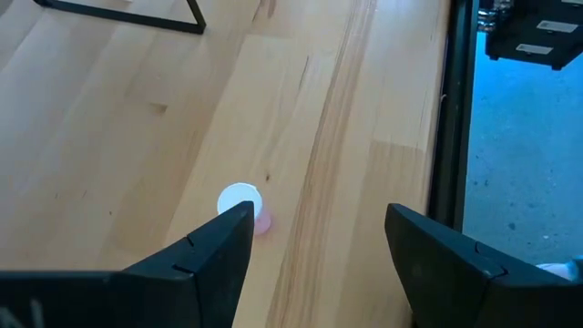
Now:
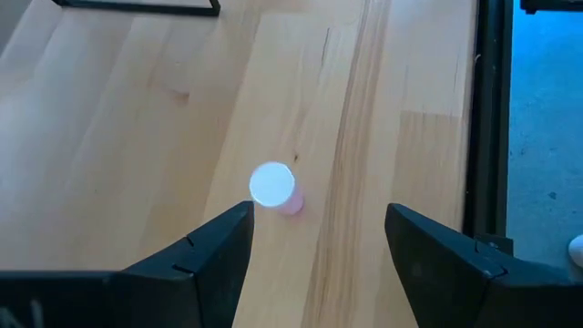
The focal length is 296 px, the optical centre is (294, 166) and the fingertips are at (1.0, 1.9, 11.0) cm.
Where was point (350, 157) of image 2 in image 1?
[320, 181]
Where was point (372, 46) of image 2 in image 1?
[348, 77]
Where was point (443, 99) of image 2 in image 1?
[410, 133]
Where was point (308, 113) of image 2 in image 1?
[282, 136]
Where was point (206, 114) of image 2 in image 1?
[181, 128]
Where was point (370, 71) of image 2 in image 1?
[344, 100]
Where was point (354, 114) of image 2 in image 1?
[327, 140]
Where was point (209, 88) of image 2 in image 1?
[187, 103]
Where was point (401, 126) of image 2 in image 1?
[370, 154]
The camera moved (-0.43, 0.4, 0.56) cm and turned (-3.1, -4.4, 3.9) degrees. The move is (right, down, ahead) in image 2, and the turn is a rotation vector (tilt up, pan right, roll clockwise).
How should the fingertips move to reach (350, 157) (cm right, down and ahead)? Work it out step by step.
Match in image 1: (320, 181)
Lens distortion: small
Without the rotation = (320, 181) rotated by (3.1, 4.4, -3.9) degrees = (343, 162)
Disparity in x = 343 - 350 = -7 px, too small to triangulate
Depth ≈ 23.2 cm
Right of the camera = (x - centre x) × depth / focal length = (350 - 294) × 23.2 / 296 = 4.4 cm
Down from the camera = (y - centre y) × depth / focal length = (157 - 166) × 23.2 / 296 = -0.7 cm
Offset = (right, down, depth) - fingertips = (4.4, -0.7, 23.2) - (1.0, 1.9, 11.0) = (3.4, -2.6, 12.2) cm
Between the fingers? no
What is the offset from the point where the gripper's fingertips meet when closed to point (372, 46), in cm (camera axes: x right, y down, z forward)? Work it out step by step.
Match in image 1: (348, 77)
Lens distortion: small
Without the rotation = (348, 77) rotated by (3.1, 4.4, -3.9) degrees = (366, 53)
Disparity in y = 53 - 46 = 7 px, too small to triangulate
Depth ≈ 25.8 cm
Right of the camera = (x - centre x) × depth / focal length = (372 - 294) × 25.8 / 296 = 6.8 cm
Down from the camera = (y - centre y) × depth / focal length = (46 - 166) × 25.8 / 296 = -10.5 cm
Offset = (right, down, depth) - fingertips = (6.8, -10.5, 25.8) - (1.0, 1.9, 11.0) = (5.8, -12.4, 14.8) cm
Between the fingers? no
